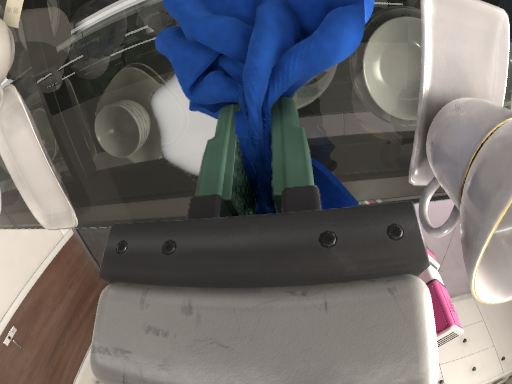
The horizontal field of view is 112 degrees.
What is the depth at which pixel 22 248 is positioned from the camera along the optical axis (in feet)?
4.121

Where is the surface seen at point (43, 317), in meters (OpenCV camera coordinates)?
(-1.544, 0.912, 1.299)

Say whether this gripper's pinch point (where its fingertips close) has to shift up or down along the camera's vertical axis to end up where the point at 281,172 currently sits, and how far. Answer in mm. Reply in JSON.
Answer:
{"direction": "down", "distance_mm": 24}

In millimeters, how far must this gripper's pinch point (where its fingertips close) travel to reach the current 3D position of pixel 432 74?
128

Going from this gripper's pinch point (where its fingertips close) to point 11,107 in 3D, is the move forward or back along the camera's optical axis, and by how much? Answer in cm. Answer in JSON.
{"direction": "forward", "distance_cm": 5.0}

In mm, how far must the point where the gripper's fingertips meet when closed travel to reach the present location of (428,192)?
130

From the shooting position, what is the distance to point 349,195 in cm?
15.0

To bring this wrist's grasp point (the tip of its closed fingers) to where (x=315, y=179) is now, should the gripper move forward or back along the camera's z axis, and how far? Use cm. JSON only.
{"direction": "forward", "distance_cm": 2.2}

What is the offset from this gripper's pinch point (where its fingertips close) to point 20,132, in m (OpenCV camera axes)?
(-0.254, -0.033, 0.065)

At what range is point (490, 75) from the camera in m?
0.126

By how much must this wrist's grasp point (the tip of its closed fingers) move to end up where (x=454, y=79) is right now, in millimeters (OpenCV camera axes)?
(137, -49, 8)

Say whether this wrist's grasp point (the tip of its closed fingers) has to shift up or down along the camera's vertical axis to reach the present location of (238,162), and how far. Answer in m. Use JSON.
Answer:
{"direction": "down", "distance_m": 0.019}

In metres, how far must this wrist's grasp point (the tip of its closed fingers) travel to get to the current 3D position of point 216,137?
0.033

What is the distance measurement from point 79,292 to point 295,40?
2381mm

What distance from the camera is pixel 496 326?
1.337m

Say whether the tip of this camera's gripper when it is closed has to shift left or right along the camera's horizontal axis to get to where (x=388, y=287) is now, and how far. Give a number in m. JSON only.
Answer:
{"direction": "right", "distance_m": 0.027}

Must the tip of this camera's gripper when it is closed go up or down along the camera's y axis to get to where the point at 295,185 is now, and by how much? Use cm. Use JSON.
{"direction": "down", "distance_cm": 2.9}

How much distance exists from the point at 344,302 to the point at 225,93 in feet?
0.296

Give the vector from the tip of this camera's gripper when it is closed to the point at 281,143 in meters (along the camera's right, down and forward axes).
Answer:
(0.006, 0.013, -0.035)

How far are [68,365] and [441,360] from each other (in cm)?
289.3
